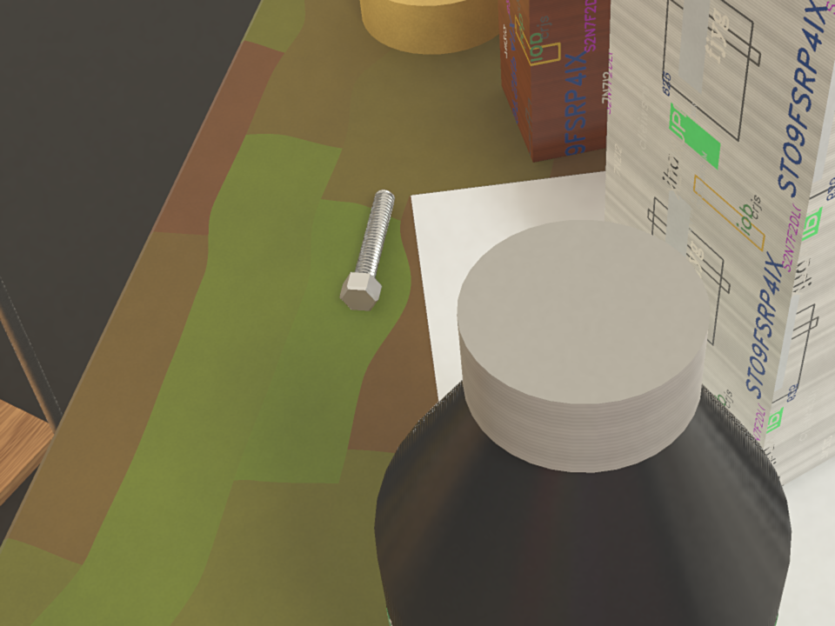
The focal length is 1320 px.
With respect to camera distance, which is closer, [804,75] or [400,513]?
[400,513]

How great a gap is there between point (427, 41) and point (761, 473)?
0.277 m

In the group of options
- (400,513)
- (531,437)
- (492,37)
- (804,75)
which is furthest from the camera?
(492,37)

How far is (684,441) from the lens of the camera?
0.165 m

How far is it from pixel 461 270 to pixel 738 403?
0.328 feet

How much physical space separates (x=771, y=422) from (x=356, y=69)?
0.206 m

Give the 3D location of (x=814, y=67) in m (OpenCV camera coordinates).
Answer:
(0.066, -0.041, 0.219)

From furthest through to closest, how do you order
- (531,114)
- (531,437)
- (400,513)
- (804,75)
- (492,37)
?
1. (492,37)
2. (531,114)
3. (804,75)
4. (400,513)
5. (531,437)

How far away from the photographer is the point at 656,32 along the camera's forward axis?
0.257 m

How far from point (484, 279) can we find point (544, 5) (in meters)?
0.210

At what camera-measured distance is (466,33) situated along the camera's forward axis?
1.416 ft

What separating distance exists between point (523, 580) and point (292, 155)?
25.9 cm

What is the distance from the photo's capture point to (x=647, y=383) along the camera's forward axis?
0.148 m

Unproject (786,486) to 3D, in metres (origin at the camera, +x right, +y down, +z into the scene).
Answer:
(0.087, 0.041, 0.309)

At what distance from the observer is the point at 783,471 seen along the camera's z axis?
303 millimetres

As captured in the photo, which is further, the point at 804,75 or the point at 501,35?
the point at 501,35

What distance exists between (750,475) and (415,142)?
24.5cm

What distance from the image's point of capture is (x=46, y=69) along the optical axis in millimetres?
2012

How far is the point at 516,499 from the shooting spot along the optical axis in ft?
0.538

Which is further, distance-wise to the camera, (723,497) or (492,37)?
(492,37)

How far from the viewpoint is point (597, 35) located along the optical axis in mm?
365

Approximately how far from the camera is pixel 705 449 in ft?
0.551

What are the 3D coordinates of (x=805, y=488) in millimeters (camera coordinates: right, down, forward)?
(91, 41, 308)
